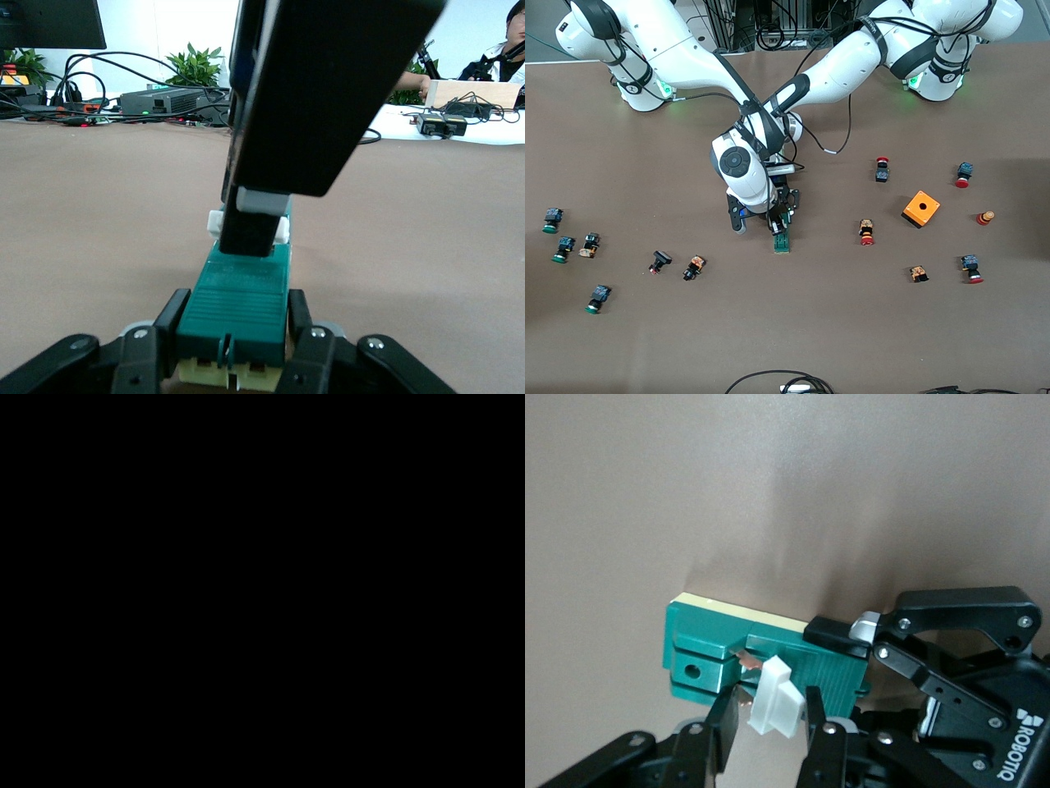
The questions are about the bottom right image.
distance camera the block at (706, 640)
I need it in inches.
6.3

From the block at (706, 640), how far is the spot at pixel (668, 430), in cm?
11.7

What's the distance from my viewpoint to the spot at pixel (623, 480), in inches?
7.3

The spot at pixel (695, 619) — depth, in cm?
17.3

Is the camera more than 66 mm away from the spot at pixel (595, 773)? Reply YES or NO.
YES

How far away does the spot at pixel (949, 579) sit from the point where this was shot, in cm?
17.6

